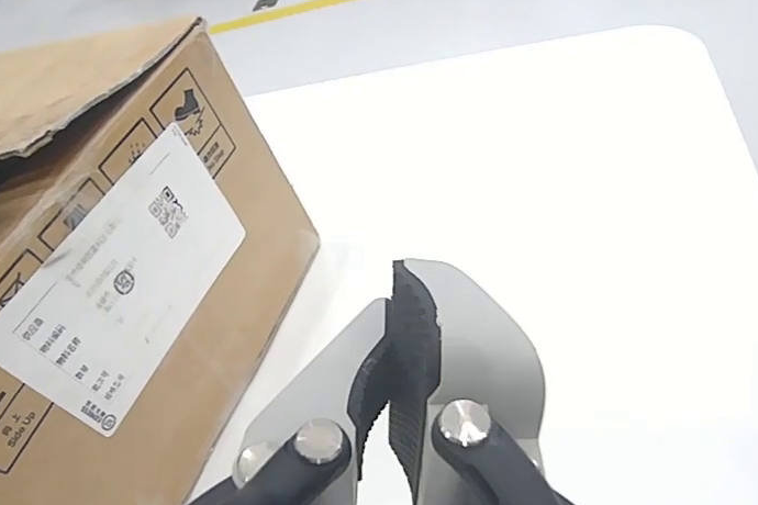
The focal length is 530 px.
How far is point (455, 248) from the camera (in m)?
0.338
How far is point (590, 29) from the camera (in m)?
1.522
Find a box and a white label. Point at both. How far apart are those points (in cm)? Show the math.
Box: at (1, 312), depth ≈ 18.3 cm
White label: at (89, 328), depth ≈ 21.5 cm
Offset in the image plane ≈ 1.5 cm
Depth offset = 21.5 - 18.3 = 3.2 cm
Distance = √(offset in the image plane² + depth offset²) = √(1.5² + 3.2²) = 3.5 cm
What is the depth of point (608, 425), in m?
0.246
